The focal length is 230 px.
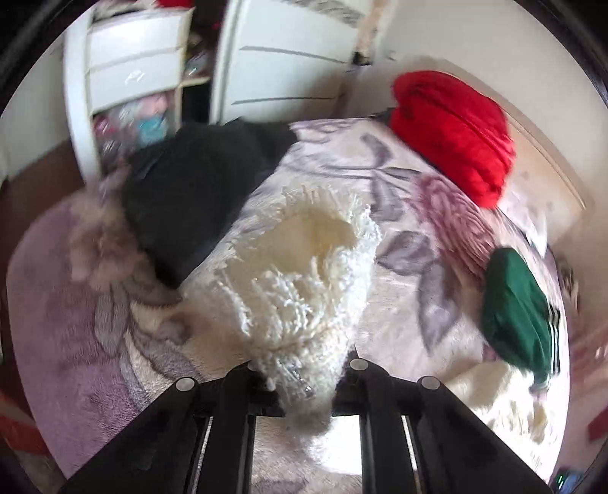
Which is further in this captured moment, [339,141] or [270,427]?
[339,141]

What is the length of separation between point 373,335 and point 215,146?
0.404 m

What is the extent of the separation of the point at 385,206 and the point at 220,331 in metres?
0.416

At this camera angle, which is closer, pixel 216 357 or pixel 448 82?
pixel 216 357

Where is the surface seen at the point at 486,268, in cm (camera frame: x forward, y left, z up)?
(45.9, -46.5, -2.7)

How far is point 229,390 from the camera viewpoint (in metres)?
0.064

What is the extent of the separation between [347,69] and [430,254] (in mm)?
1373

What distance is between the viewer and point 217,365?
0.215 meters

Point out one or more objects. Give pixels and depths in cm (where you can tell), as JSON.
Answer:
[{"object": "green garment", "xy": [512, 304]}, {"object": "floral bedspread", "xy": [410, 243], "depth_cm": 42.8}, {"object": "red jacket", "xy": [452, 133], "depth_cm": 68.6}, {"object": "black garment", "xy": [198, 189], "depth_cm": 32.1}]

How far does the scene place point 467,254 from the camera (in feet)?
1.542

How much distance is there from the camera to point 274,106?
1.030m

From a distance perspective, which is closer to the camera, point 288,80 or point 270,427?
point 270,427

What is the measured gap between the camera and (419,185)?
2.012 feet

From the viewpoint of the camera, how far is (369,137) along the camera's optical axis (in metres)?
0.737

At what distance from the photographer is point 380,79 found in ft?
4.247

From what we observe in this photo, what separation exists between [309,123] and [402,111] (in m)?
0.483

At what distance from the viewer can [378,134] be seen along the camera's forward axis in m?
0.790

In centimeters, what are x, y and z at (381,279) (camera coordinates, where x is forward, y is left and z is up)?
(35.1, -12.2, -3.4)
